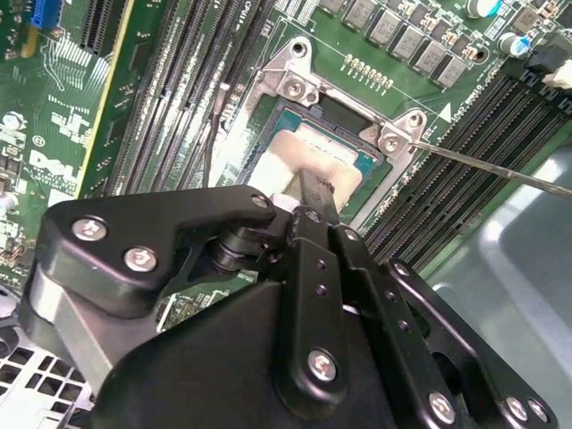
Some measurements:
1. Which of point x=276, y=153 and point x=281, y=364 is at the greater distance from the camera?
point x=276, y=153
2. I want to know how far point x=298, y=302 is from the camera.
3 inches
3. Point x=325, y=127 or point x=281, y=368: which one is farther away from the camera?
point x=325, y=127
4. Distance from camera to point x=37, y=400 minus distance to point x=82, y=313: what is it?
6 inches
5. Point x=276, y=153 to point x=37, y=400, how far?
9 inches
